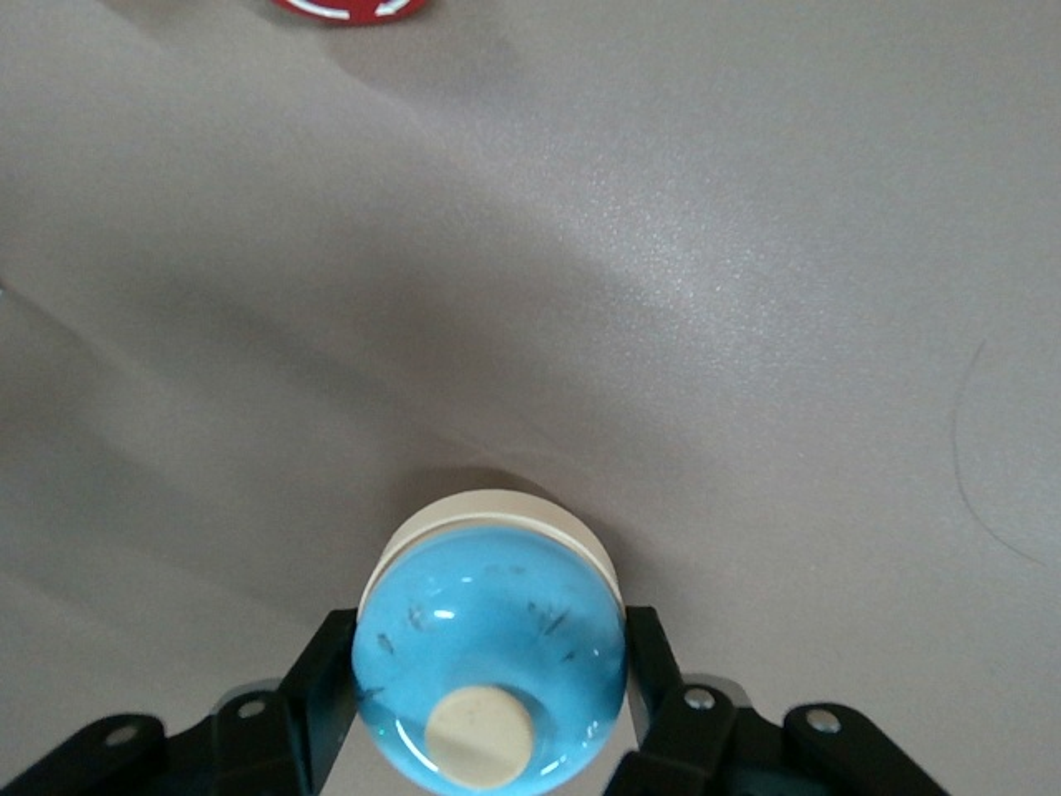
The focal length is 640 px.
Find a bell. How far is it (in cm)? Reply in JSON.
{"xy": [491, 660], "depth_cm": 12.0}
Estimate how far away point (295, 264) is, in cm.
15.2
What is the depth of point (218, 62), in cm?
14.3
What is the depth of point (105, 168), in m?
0.15
